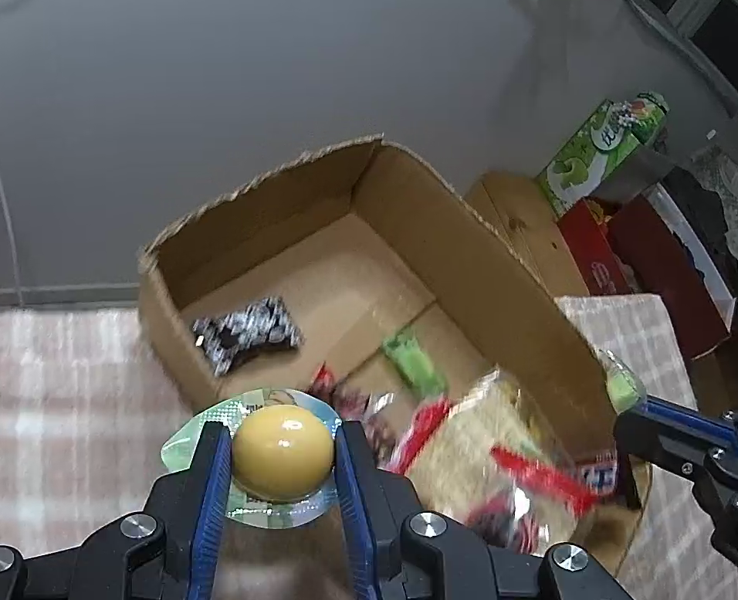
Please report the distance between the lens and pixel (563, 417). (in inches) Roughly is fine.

About 11 inches

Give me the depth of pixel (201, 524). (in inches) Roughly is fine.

About 3 inches

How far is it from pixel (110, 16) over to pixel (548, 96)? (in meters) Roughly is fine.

About 0.67 meters

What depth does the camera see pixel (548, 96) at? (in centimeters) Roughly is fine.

About 72 centimeters

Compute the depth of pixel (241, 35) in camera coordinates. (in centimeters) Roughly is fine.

About 48 centimeters

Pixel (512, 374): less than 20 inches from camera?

Yes

